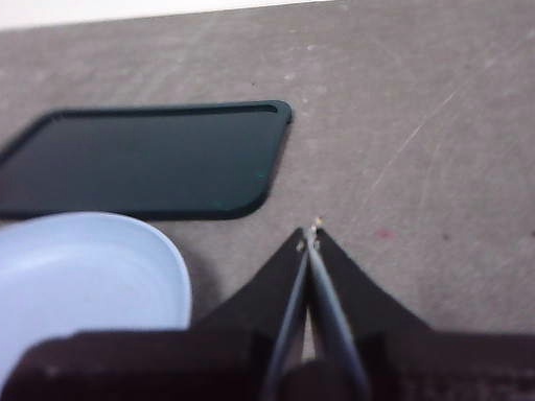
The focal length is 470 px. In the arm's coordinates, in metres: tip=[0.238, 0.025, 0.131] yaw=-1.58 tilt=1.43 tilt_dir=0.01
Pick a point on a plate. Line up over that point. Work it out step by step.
Plate: pixel (53, 276)
Where the gripper would land: below the image
Error right in the image ~ -0.179 m
Error up in the image ~ 0.135 m
Image right, in the arm's axes = (cos(yaw), sin(yaw)) = (cos(-1.58), sin(-1.58)) = (-0.009, -1.000)
Image up, in the arm's axes = (-sin(yaw), cos(yaw)) = (1.000, -0.009)
Move = error right * image right + error up * image up = -0.179 * (-0.009, -1.000) + 0.135 * (1.000, -0.009) = (0.137, 0.178) m
Goal = tip + move = (0.238, 0.025) + (0.137, 0.178) = (0.375, 0.203) m
Distance to move = sqrt(0.137**2 + 0.178**2) = 0.225 m
Lined up already (within 0.02 m)? 0.225 >= 0.02, so no
